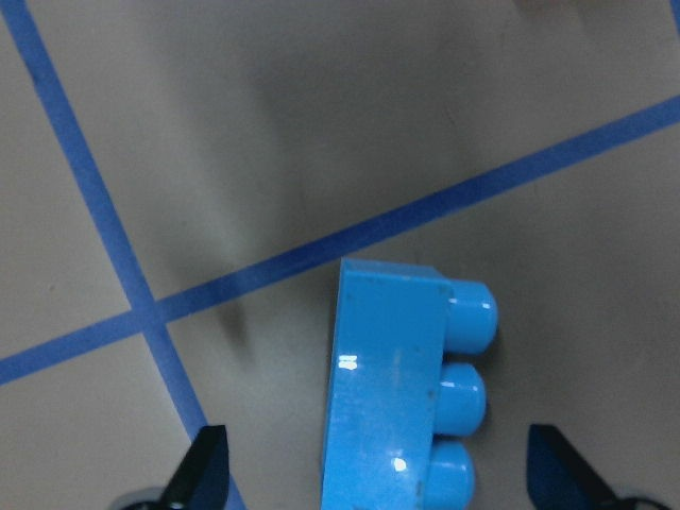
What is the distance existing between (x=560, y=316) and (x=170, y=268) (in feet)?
0.520

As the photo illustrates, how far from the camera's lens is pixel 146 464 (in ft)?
0.675

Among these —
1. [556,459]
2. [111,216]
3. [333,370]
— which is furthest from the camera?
[111,216]

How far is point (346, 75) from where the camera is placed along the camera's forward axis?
0.616 feet

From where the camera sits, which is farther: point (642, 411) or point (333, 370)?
point (642, 411)

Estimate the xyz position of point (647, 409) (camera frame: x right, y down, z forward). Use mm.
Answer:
(129, 65, 208)

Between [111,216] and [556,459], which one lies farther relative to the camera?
[111,216]

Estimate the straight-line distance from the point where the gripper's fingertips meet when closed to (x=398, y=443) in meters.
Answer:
0.017

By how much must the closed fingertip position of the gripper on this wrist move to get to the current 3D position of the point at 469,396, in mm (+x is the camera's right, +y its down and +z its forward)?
(33, -7, 16)

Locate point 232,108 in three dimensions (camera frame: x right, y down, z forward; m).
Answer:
(-0.042, -0.057, 0.188)

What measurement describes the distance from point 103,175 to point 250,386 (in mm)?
101

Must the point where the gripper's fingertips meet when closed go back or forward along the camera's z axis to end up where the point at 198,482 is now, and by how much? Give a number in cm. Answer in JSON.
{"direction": "back", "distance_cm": 4.7}

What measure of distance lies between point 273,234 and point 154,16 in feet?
0.303

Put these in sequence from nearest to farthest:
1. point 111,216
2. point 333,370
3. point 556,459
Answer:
point 556,459 < point 333,370 < point 111,216

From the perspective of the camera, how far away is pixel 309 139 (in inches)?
7.49

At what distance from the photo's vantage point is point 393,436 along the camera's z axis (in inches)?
6.80

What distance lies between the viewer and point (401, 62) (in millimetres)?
188

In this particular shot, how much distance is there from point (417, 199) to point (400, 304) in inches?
1.92

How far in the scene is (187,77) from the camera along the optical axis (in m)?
0.187

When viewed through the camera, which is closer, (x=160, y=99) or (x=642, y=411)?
(x=160, y=99)

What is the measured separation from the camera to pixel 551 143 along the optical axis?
0.631ft

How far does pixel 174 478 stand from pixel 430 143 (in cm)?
14.3

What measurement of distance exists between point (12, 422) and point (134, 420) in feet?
0.165

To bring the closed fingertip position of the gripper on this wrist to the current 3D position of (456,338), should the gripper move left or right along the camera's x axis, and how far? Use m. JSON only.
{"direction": "right", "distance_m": 0.027}

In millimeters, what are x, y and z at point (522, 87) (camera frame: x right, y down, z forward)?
(69, -65, 190)

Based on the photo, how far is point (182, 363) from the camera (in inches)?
7.87

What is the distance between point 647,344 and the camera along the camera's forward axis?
0.670 feet
